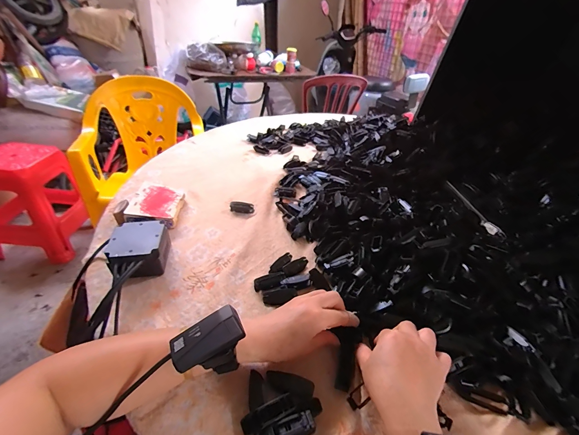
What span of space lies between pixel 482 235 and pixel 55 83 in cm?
270.1

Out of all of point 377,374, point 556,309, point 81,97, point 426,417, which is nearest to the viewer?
point 426,417

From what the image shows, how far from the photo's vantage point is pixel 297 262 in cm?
47.4

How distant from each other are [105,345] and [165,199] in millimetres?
313

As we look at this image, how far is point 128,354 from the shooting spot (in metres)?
0.30

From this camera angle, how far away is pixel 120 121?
154.4 cm

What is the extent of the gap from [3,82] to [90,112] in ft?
2.90

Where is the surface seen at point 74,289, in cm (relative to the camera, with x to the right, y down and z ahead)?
(-34.9, 11.6, 47.3)

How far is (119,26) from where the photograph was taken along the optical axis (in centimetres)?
218.1

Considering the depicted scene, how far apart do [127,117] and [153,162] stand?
1.02 m

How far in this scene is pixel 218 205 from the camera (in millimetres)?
618

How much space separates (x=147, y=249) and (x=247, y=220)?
200 millimetres

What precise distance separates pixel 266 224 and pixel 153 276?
21.8cm

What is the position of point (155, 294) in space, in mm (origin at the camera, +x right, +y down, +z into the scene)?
(-196, 113, 426)

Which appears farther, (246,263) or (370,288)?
(246,263)

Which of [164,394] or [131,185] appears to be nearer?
[164,394]

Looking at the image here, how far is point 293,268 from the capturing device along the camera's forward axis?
1.532ft

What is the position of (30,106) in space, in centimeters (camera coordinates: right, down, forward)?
(-156.1, -67.0, 175.4)

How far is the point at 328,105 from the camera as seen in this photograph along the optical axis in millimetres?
1748

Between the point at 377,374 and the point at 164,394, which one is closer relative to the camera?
the point at 377,374

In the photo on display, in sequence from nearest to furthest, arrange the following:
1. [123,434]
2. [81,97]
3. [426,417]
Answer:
1. [426,417]
2. [123,434]
3. [81,97]

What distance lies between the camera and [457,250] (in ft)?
1.37

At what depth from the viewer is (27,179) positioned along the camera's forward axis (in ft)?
4.31
